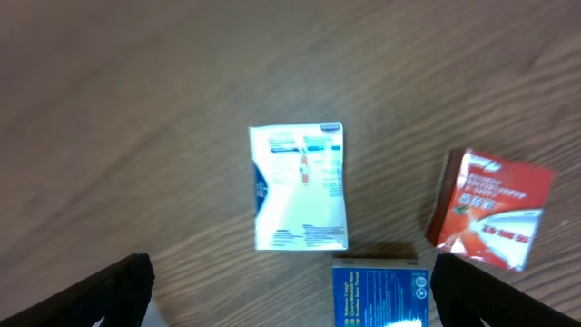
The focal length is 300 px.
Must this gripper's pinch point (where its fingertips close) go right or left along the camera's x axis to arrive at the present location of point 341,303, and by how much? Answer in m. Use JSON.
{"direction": "right", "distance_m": 0.047}

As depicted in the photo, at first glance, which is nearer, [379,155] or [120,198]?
[379,155]

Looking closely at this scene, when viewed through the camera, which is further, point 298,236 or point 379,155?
point 379,155

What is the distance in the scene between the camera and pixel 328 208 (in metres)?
0.245

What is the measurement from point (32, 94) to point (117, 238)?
0.635 feet

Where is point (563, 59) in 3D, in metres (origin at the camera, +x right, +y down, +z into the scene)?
(0.244, -0.091, 0.258)

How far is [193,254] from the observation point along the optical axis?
30.7 cm

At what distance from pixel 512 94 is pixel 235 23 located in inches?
10.73

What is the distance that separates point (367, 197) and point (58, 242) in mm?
343

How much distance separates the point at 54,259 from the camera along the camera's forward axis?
330 mm

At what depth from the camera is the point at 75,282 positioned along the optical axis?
12.84 inches

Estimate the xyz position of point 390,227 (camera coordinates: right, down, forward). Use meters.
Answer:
(0.097, 0.062, 0.279)

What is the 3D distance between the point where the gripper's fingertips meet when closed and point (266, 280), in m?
0.218

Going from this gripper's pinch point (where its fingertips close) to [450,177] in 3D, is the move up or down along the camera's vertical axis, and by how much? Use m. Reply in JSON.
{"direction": "up", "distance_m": 0.021}

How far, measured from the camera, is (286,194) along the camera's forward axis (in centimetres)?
25.5

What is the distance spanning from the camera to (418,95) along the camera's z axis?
0.906ft

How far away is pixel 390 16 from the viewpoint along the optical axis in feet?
0.918

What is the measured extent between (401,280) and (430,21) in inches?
9.34

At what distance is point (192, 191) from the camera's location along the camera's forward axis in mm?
307

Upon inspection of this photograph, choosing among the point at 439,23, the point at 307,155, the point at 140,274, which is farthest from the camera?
the point at 439,23

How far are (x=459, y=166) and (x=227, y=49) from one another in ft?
0.804

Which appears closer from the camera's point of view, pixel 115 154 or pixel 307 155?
pixel 307 155

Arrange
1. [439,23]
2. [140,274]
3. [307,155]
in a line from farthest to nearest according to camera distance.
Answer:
1. [439,23]
2. [307,155]
3. [140,274]

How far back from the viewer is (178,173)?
0.310 m

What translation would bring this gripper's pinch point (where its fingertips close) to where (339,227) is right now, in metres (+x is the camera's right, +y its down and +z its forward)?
(0.043, 0.019, 0.150)

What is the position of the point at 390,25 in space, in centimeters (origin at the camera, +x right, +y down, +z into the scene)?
(9.8, -13.0, 28.0)

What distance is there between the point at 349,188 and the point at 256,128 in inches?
4.15
